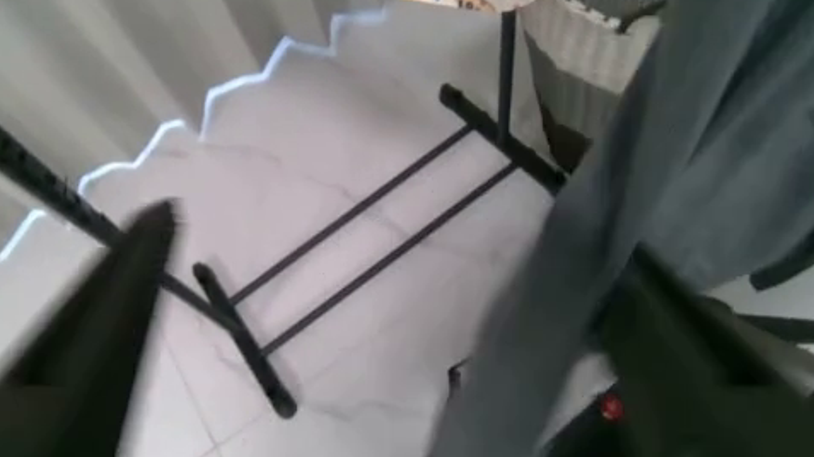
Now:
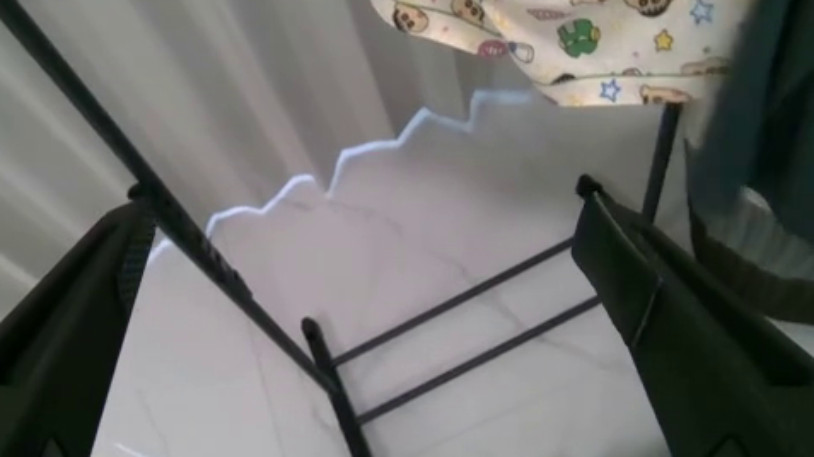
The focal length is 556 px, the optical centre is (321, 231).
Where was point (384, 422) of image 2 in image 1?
[288, 348]
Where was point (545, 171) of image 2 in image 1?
[409, 85]
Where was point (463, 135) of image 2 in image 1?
[327, 61]
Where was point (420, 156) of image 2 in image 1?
[288, 86]
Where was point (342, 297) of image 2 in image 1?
[230, 237]
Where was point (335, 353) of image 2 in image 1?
[231, 293]
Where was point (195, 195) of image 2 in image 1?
[58, 156]
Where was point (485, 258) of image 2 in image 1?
[364, 176]
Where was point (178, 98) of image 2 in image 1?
[15, 48]
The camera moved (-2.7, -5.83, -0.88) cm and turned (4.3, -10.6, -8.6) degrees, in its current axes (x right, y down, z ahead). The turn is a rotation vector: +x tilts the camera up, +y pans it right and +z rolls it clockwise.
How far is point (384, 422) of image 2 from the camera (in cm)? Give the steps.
In image 1: (288, 348)
Lens distortion: small
Corrected for the turn = (288, 348) rotated by (-4.3, 10.6, 8.6) degrees = (370, 394)
Disparity in y = 394 - 422 = -28 px
Pixels from centre = 394 - 231 = 163 px
Depth = (focal length * move down - pixels from centre * move ahead) / disparity = (556 * (-5.83) - 163 * (-0.88)) / (-28) = (-3241.48 - (-143.44)) / (-28) = -3098.04 / (-28) = 110.6 cm
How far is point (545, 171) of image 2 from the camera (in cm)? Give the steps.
In image 1: (409, 85)
Lens distortion: small
Corrected for the turn = (409, 85) rotated by (-4.3, 10.6, 8.6) degrees = (535, 146)
Disparity in y = 146 - 171 = -25 px
Pixels from centre = 146 - 231 = -85 px
Depth = (focal length * move down - pixels from centre * move ahead) / disparity = (556 * (-5.83) - (-85) * (-0.88)) / (-25) = (-3241.48 - 74.8) / (-25) = -3316.28 / (-25) = 132.7 cm
